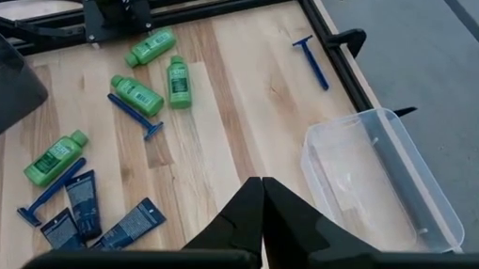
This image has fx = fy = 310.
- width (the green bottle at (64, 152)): 4 cm
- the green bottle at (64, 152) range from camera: 46 cm
